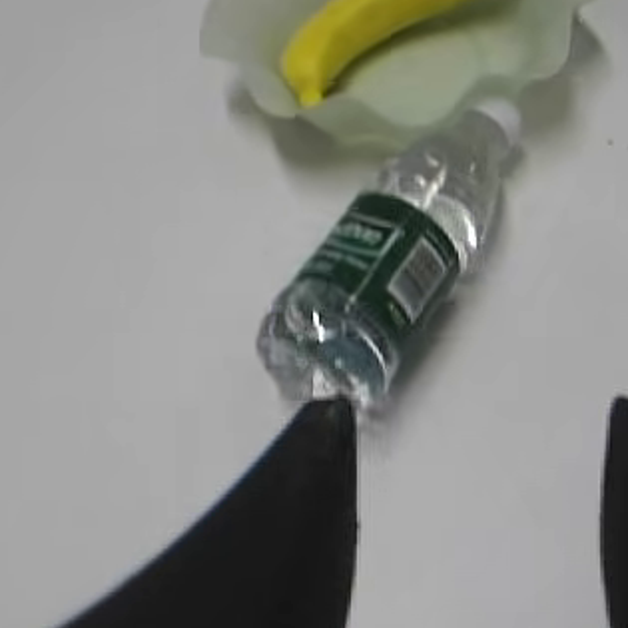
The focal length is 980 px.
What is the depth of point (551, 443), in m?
0.40
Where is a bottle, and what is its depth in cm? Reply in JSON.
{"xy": [337, 331], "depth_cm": 37.9}
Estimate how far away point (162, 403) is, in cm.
42.8
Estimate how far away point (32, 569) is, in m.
0.38
